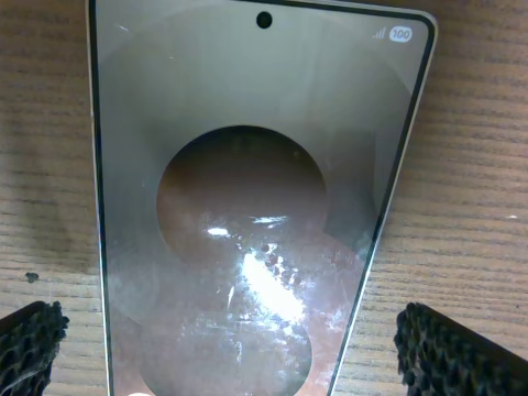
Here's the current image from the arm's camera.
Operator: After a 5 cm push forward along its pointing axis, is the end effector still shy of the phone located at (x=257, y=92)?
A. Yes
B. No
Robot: B.
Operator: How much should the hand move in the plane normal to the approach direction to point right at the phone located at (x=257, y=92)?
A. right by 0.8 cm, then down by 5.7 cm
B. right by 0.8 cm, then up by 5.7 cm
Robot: B.
